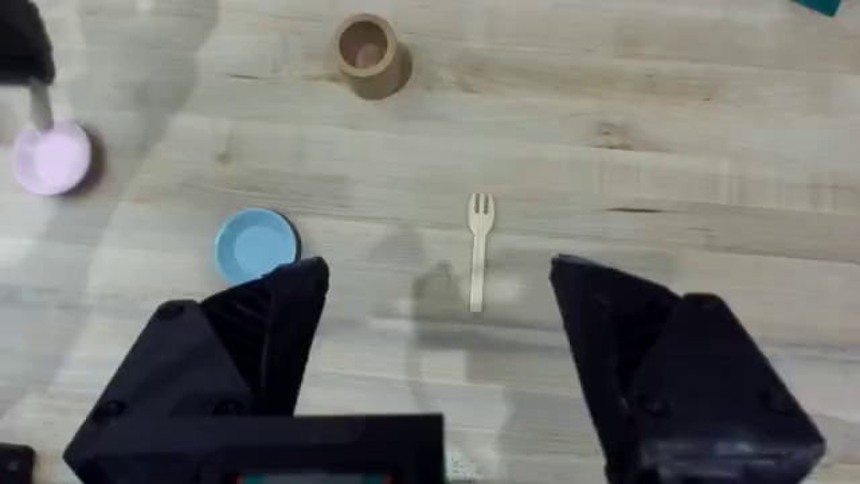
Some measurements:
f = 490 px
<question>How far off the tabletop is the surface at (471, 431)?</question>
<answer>About 0.0 inches.</answer>
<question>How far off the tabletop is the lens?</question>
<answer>About 18.6 inches.</answer>
